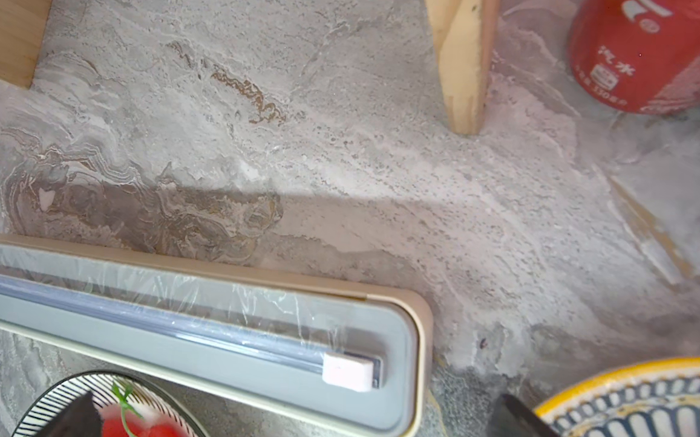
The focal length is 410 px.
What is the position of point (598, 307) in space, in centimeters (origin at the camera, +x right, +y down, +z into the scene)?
(11.1, 3.7, 21.0)

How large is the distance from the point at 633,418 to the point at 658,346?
0.033 metres

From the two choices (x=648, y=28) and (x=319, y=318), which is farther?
(x=319, y=318)

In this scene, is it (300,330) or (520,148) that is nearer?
(300,330)

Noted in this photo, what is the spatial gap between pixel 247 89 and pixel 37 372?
268mm

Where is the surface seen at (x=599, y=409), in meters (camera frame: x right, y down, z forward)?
(0.097, 0.070, 0.185)

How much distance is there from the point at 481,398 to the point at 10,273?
28.4 centimetres

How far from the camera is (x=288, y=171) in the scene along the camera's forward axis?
0.256 metres

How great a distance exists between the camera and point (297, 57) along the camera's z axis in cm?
26.1

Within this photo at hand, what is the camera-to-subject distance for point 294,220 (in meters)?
0.252

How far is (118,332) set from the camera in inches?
8.20

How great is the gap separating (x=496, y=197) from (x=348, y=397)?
0.120 meters

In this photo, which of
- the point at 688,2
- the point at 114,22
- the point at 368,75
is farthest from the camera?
the point at 114,22

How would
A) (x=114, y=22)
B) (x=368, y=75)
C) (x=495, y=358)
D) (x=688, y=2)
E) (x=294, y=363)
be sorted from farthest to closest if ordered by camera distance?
(x=114, y=22) → (x=368, y=75) → (x=495, y=358) → (x=294, y=363) → (x=688, y=2)

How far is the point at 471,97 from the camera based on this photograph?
0.173 m

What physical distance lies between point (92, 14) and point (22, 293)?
9.17 inches

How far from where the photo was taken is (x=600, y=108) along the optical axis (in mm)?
215

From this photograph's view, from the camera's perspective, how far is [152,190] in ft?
0.930

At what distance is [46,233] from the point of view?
30.9 centimetres

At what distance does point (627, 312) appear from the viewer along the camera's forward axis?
207mm

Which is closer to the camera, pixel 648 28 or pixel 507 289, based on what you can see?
pixel 648 28

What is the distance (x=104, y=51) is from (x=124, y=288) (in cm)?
21.5

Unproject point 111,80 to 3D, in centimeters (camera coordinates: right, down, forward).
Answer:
(-19.9, -10.8, 30.5)
